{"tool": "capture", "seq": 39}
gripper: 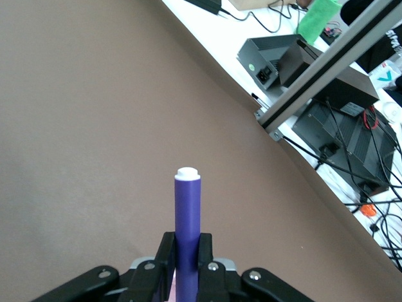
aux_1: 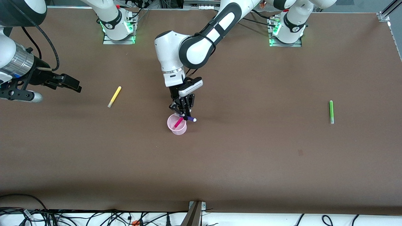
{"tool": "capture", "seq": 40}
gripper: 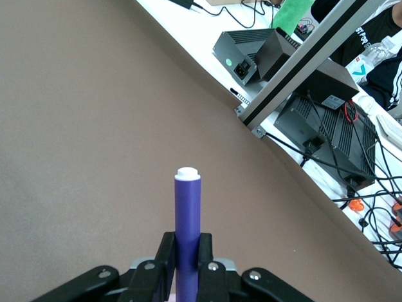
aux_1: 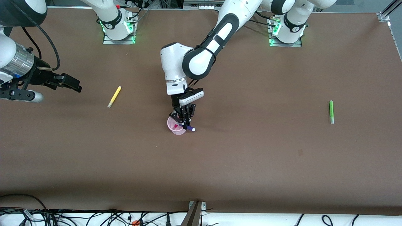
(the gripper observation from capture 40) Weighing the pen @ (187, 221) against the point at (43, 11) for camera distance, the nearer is the pen @ (187, 221).
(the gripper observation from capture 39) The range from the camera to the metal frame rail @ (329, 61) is 0.382 metres.
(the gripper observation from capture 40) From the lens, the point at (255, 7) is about 0.894 metres away.
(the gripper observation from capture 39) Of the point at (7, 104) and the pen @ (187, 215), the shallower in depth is the pen @ (187, 215).
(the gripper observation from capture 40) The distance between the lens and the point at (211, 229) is 0.332 metres.
